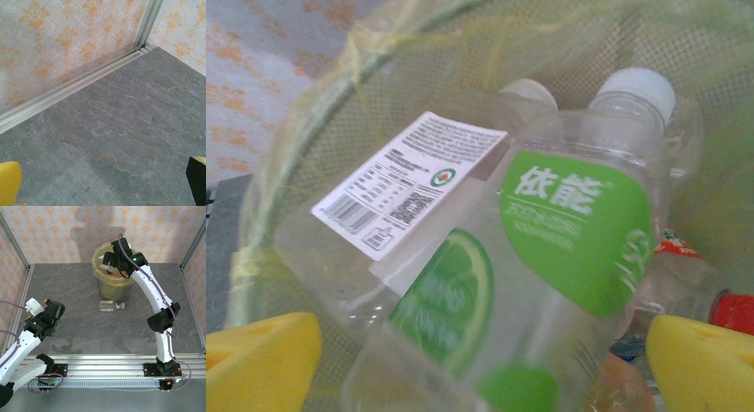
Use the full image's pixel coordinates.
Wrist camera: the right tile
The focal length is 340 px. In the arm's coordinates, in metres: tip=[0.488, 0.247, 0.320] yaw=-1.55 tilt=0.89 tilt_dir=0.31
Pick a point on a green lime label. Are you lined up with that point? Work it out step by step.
Green lime label: pixel (549, 248)
Going straight down, the gripper lands at: (485, 329)
Error right in the picture: about 0.019 m
Error up in the picture: about 0.022 m
Picture right, in the arm's axes = (cos(yaw), sin(yaw)) = (cos(-1.55), sin(-1.55)) = (0.021, -1.000)
Picture up, in the arm's axes = (-sin(yaw), cos(yaw)) = (1.000, 0.021)
Move = error right * picture right + error up * picture up = 0.019 * (0.021, -1.000) + 0.022 * (1.000, 0.021) = (0.022, -0.019) m
Goal = tip + move = (0.488, 0.247) + (0.022, -0.019) = (0.510, 0.228) m
Distance to move = sqrt(0.022^2 + (-0.019)^2) = 0.029 m
Lined up (within 0.02 m)? 0.029 >= 0.02, so no
